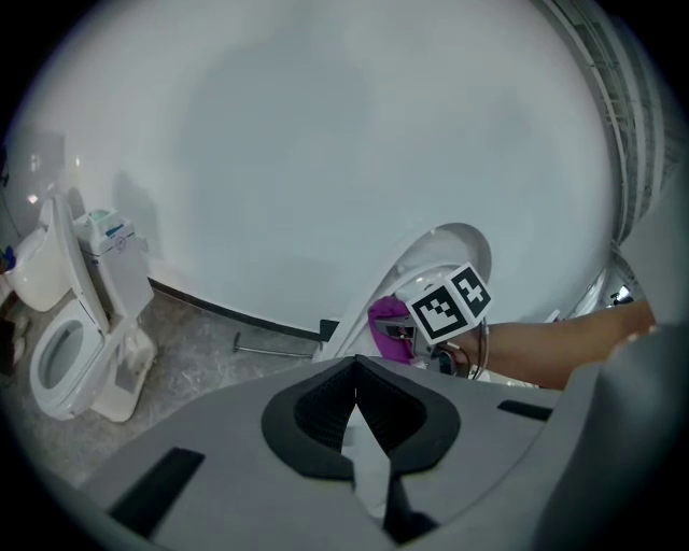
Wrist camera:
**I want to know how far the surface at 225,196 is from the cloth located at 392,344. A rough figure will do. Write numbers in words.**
Seventy-six centimetres

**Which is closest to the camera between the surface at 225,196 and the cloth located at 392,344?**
The cloth located at 392,344

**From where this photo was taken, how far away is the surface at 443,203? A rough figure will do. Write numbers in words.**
Fifty-eight centimetres

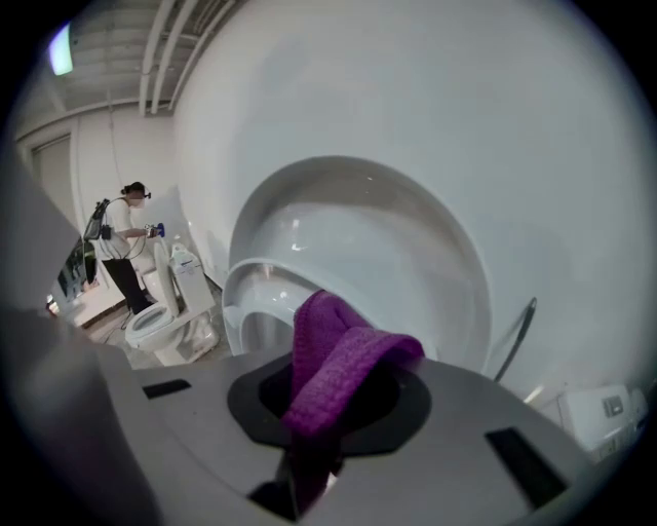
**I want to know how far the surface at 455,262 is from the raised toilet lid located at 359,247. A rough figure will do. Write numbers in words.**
Nine centimetres

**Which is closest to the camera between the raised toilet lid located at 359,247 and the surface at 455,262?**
The surface at 455,262

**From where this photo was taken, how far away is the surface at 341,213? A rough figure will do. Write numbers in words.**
Sixteen centimetres

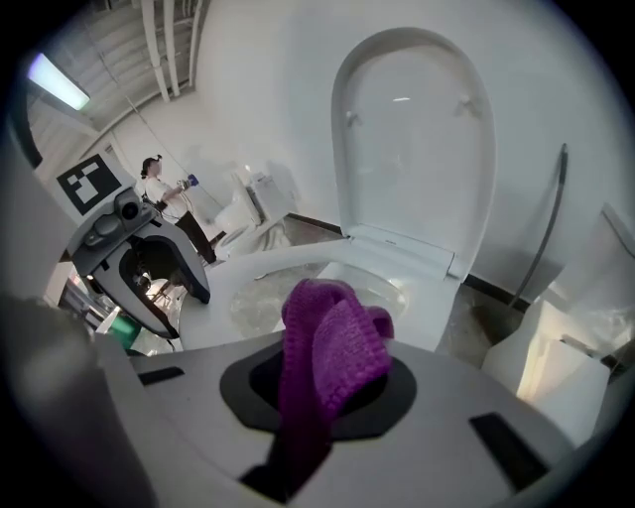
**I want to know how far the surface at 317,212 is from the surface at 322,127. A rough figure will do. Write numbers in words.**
Seventy-seven centimetres

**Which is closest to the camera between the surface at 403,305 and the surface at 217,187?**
The surface at 403,305

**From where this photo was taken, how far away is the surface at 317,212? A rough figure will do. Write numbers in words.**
One hundred forty-two centimetres

